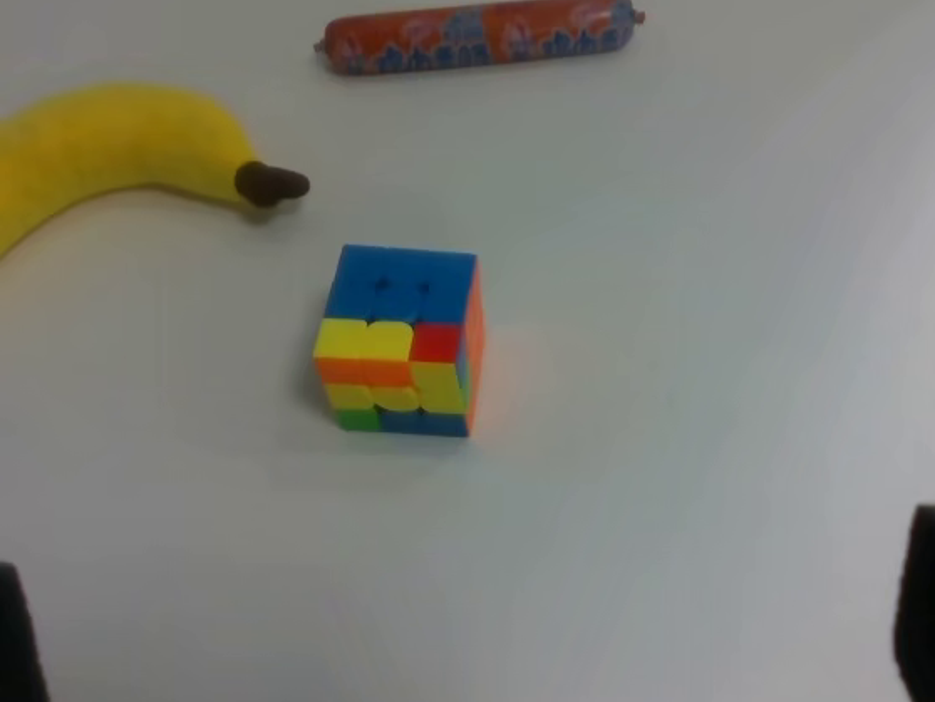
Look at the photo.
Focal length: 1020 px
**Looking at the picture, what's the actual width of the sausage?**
3.5 cm.

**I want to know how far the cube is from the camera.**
39.9 cm.

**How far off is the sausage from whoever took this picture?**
62.1 cm.

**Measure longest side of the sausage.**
20.3 cm.

